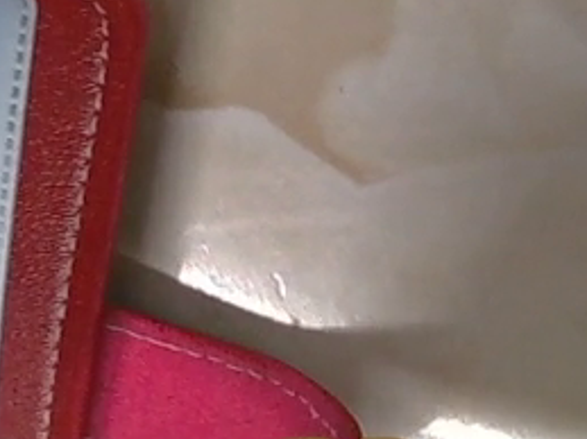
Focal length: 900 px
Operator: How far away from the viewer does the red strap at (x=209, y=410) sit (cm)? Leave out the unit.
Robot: 11.5
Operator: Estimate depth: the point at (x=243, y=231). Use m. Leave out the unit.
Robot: 0.112
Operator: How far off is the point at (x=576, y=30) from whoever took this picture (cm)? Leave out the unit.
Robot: 9.3
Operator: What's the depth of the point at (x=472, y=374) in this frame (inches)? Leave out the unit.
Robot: 4.3
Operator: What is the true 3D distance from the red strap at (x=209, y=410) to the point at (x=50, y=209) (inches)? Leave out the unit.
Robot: 1.3
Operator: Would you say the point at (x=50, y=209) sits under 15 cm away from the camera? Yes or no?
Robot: Yes
